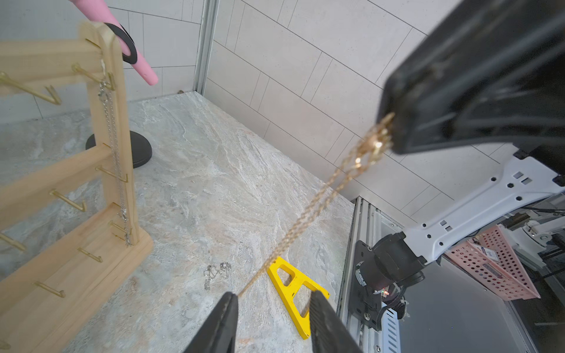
If the end effector should aim straight at the pink microphone, what in-plane move is needed in inches? Number only. Count right and down as positive. -> (-9.4, -6.5)
In which lateral direction, left or right, does the gold hook at (53,193) sit relative to the gripper? -> left
In the wrist image, what vertical offset does the gold hook at (53,193) have from the end effector's pointing axis in inches? Number only. Use signs: + is down. -> -0.4
Advance the TCP 1.3 inches along its approach direction: would it remain short of the gold hook at (53,193)? Answer yes or no. -> Yes
